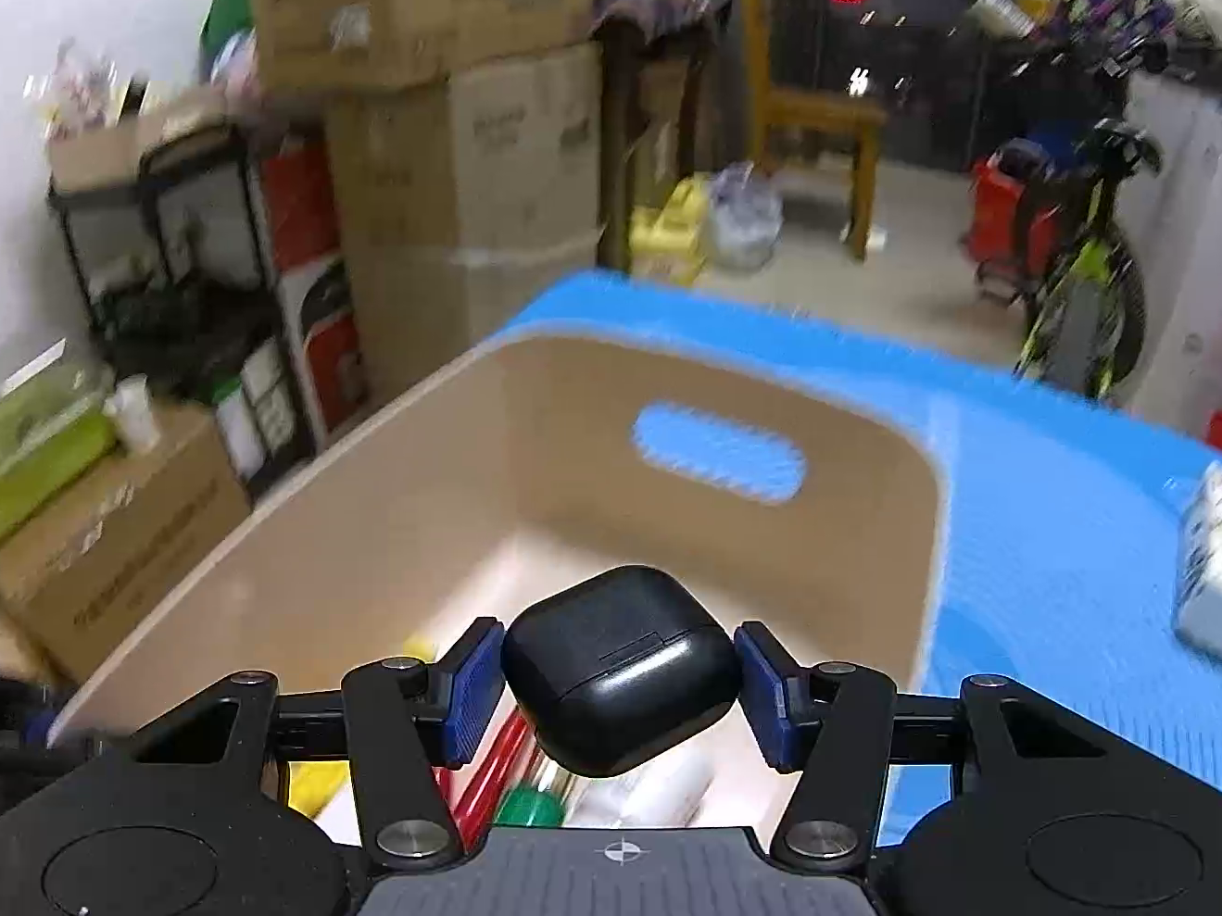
black earbud case position in the image = <620, 680>
bin in frame = yes
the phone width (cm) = can't see any phone
